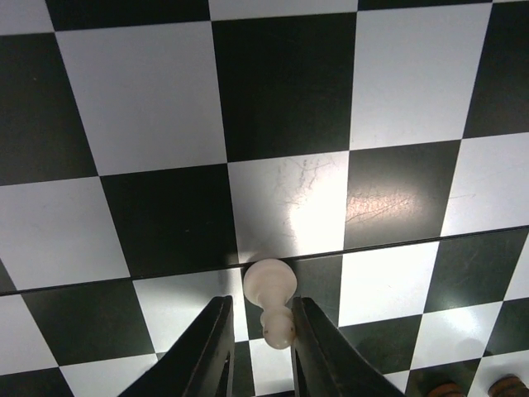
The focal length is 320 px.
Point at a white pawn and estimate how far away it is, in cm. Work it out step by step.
Position in the image: (270, 283)
Edges: (269, 259), (269, 345)
Span in pixels = 345 − 259 = 86 px
Physical span ≈ 2.3 cm
Distance from the camera = focal length × physical span ÷ span in pixels = 320 × 2.3 ÷ 86 = 8.6 cm
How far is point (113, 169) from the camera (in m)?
0.078
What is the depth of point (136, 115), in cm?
7.3
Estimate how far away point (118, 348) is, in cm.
10.5
